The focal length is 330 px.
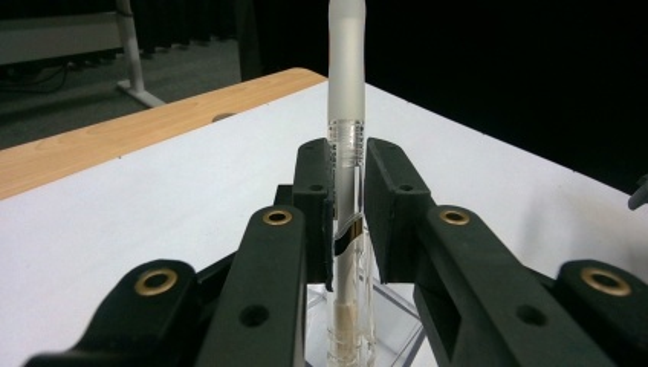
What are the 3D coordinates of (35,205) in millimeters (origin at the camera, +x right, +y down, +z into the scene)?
(-216, 17, 247)

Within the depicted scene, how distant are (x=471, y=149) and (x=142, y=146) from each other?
409 mm

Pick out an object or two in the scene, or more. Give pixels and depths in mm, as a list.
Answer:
- frosted pen [346, 115]: 103 mm

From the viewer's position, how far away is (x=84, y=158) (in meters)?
0.325

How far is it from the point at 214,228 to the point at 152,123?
207 mm

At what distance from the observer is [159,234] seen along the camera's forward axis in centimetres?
24.9

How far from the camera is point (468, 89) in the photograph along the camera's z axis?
653 mm

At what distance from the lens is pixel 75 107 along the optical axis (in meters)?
1.508

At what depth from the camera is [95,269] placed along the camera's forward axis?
21.8 cm

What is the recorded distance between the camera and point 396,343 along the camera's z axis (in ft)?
0.710

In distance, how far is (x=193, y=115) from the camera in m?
0.423

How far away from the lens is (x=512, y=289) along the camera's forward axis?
0.056m

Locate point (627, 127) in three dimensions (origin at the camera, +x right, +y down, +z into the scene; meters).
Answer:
(0.470, -0.087, 0.510)

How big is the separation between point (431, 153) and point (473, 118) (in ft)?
1.005

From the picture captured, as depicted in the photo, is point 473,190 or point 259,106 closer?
point 473,190

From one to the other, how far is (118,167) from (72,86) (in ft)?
5.912

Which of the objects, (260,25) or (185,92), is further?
(185,92)

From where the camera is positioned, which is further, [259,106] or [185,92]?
[185,92]
